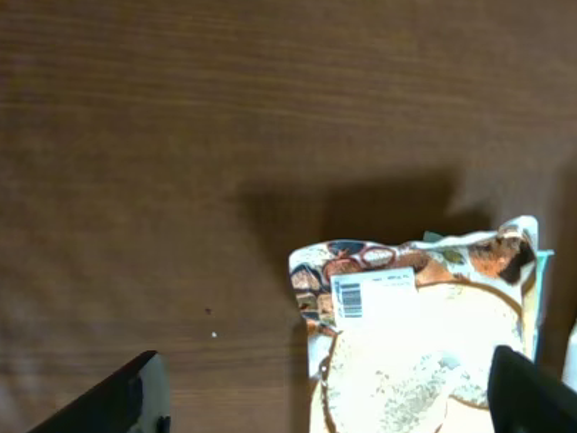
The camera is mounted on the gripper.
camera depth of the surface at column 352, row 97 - 29.7 cm.
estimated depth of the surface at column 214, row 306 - 30.5 cm.
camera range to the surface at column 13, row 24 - 27.6 cm.
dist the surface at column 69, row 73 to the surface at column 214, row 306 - 16.5 cm.
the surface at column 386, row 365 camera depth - 29.7 cm.
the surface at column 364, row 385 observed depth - 30.0 cm.
